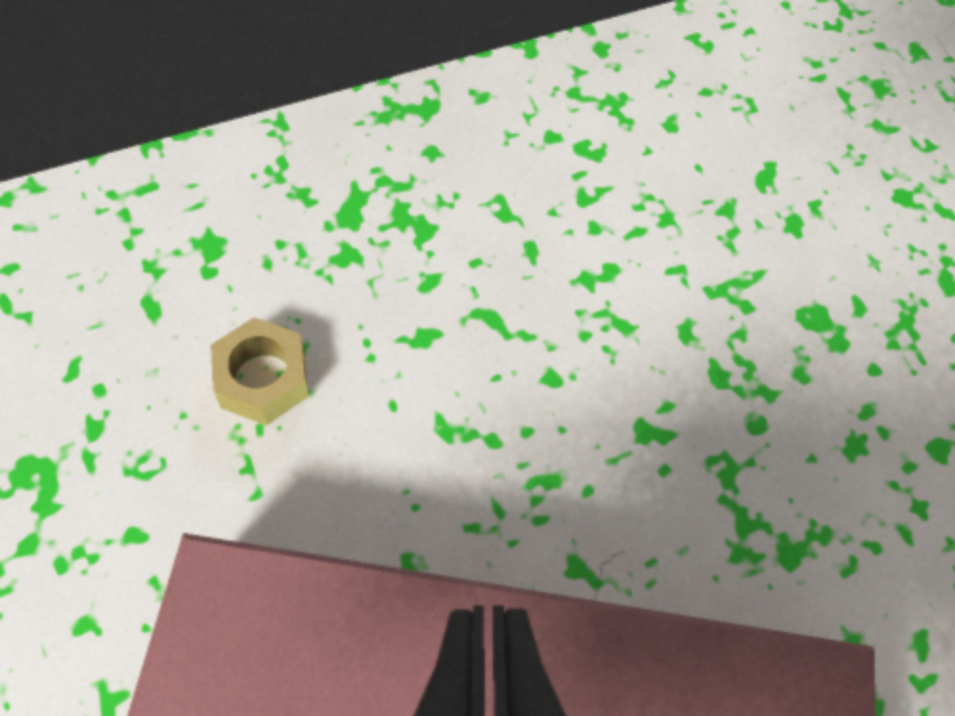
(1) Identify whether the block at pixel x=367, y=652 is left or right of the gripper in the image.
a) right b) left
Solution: b
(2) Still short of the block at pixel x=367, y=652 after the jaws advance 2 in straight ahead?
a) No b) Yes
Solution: a
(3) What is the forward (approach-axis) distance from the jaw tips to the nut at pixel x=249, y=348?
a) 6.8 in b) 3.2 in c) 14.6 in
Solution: b
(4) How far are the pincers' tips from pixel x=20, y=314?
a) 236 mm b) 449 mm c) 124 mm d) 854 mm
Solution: c
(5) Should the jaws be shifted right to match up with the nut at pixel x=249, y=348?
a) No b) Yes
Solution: a
